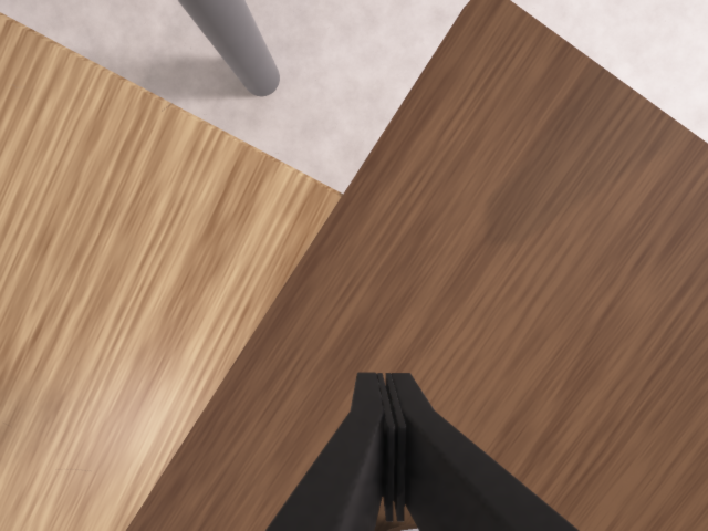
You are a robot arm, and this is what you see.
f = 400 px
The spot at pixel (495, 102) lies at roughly 199mm from the camera.
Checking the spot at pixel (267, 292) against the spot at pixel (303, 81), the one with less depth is the spot at pixel (267, 292).
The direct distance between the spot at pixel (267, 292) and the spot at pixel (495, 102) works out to 149mm.
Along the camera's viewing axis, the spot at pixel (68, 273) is 207mm out.
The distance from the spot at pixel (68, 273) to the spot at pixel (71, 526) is 141mm.
